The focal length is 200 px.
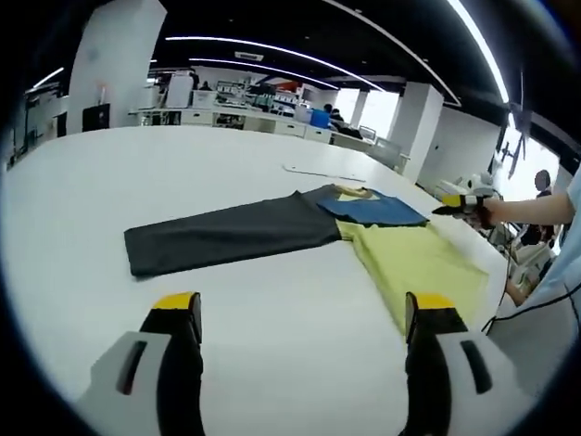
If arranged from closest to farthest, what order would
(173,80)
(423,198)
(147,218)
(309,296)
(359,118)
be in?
(309,296), (147,218), (423,198), (173,80), (359,118)

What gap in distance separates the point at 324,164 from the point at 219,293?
606mm

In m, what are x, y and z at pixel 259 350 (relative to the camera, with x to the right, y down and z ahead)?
(-0.027, 0.110, 0.135)

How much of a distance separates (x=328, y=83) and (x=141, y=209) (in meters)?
7.526

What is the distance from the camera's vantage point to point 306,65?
196.63 inches

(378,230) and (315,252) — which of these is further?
(378,230)

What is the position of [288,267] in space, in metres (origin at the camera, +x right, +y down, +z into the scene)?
(-0.003, 0.059, 0.228)

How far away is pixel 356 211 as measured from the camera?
37.7 centimetres

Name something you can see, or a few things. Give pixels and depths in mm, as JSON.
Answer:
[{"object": "table", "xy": [181, 171], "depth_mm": 385}, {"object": "thin white sheet", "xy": [321, 173], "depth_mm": 579}, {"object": "long-sleeved shirt", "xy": [366, 237], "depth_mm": 302}, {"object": "garment", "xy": [310, 231], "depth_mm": 295}]

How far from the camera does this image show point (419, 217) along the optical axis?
434mm

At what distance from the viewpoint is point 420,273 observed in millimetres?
259

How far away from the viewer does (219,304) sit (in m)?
0.164

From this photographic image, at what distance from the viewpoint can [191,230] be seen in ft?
0.781

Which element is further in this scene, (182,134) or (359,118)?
(359,118)

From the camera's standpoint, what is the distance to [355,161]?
0.892 m

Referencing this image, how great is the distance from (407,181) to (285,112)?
569.6 cm

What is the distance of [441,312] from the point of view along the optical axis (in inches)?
2.65

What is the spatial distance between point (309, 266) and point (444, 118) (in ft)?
18.609
